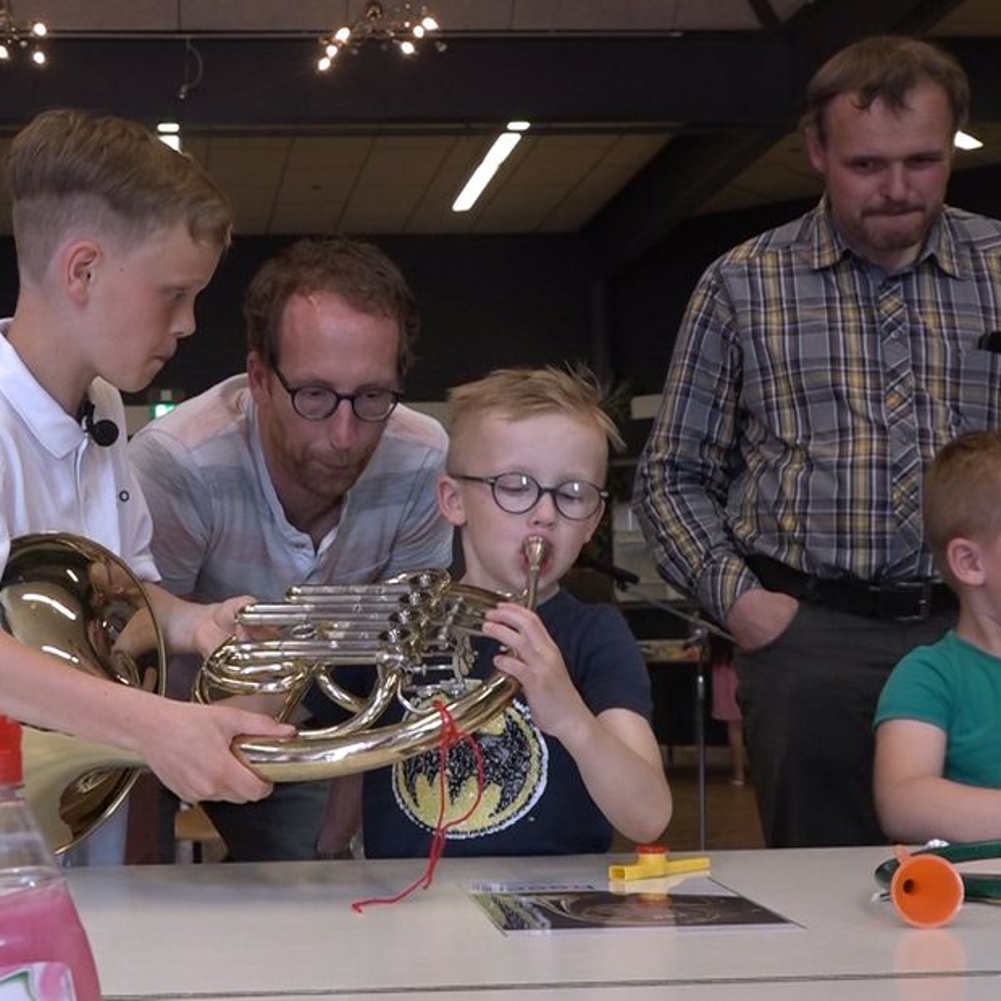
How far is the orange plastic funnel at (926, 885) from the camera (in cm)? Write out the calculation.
Endpoints: (926, 852), (926, 929)
True size ≈ 6.3 cm
Apparent size = 929 - 852 = 77 px
Focal length ≈ 1580 px
Depth = focal length × true size / apparent size = 1580 × 6.3 / 77 = 129.3 cm
